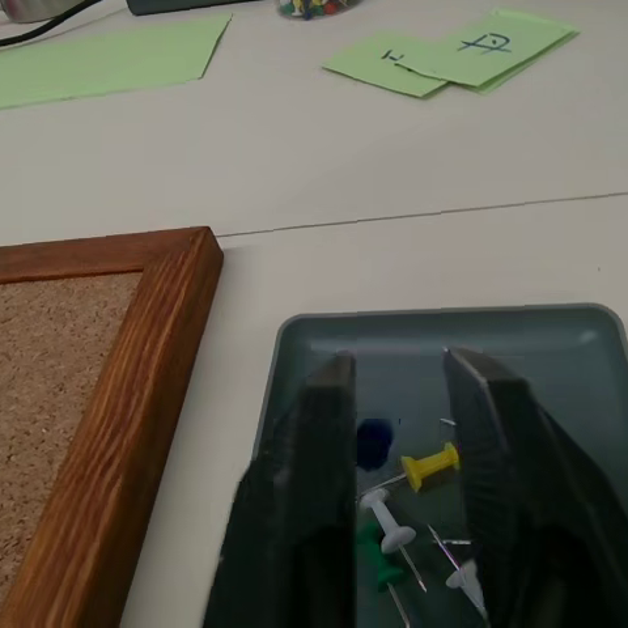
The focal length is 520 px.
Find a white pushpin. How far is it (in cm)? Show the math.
Position in the image: (397, 535)
Endpoints: (374, 491), (401, 548)
Apparent size = sqrt((401 - 374)**2 + (548 - 491)**2) = 63 px
Actual size ~ 1.4 cm
Distance = focal length * actual size / apparent size = 520 * 1.4 / 63 = 11.6 cm
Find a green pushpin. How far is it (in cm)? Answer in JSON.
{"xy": [390, 575], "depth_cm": 11.4}
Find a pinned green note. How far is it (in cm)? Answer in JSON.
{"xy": [478, 58], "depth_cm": 27.2}
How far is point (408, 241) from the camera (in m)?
0.188
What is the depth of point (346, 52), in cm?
30.1
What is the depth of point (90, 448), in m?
0.130
